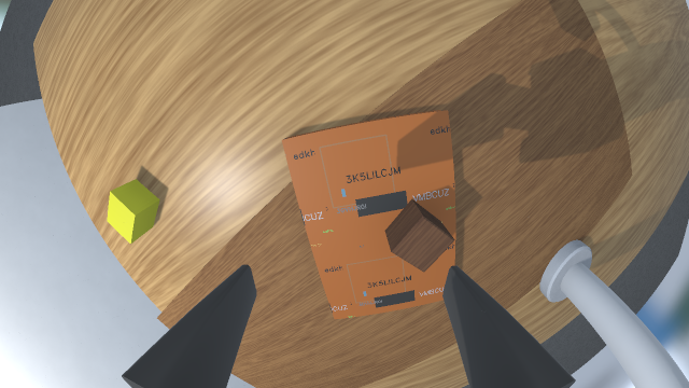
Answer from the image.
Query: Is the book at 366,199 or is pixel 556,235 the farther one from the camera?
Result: Pixel 556,235.
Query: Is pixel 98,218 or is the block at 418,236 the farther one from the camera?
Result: Pixel 98,218.
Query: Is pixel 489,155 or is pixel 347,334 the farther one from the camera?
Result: Pixel 347,334.
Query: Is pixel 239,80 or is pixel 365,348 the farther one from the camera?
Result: Pixel 365,348.
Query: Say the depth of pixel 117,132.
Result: 18.0 cm.
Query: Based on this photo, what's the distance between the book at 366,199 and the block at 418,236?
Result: 4.8 cm.
